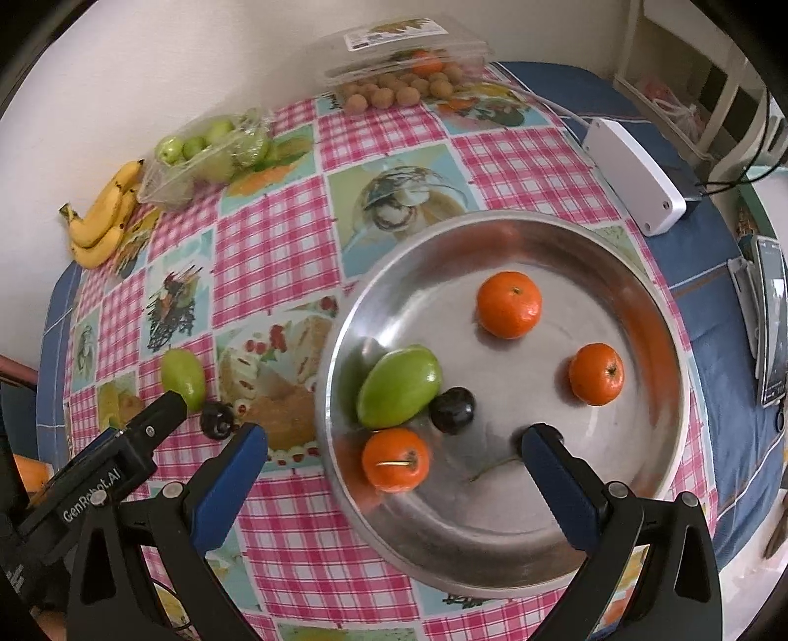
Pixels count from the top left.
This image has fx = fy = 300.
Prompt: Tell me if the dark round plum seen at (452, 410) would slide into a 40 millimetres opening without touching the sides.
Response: Yes.

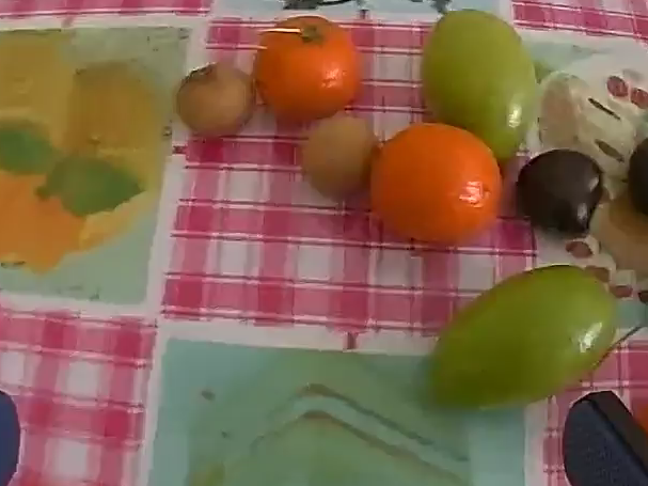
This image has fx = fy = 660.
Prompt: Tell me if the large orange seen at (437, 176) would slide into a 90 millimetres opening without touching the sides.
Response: Yes.

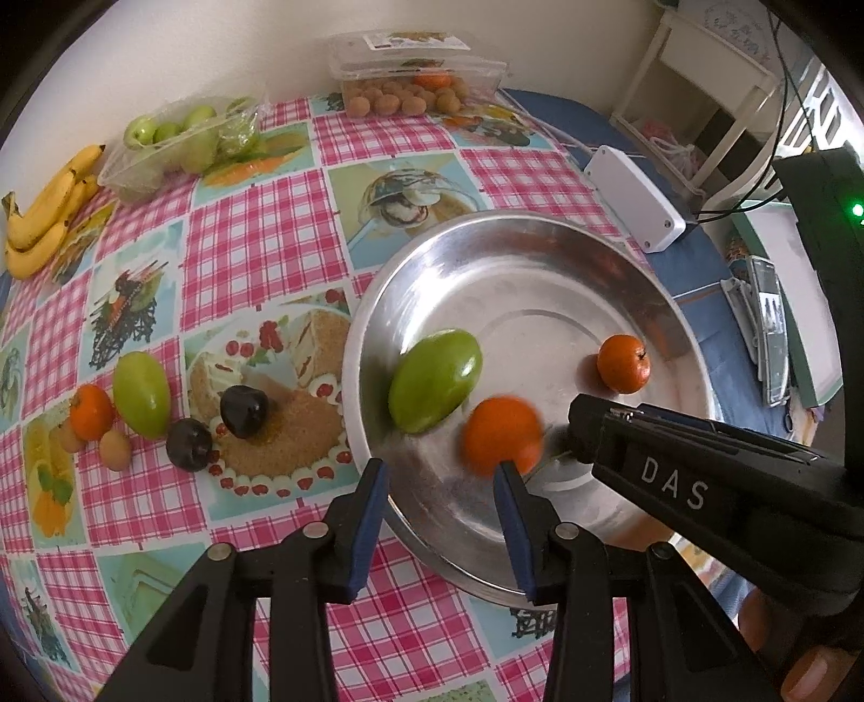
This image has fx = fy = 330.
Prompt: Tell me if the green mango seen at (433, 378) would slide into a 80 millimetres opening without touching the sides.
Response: Yes.

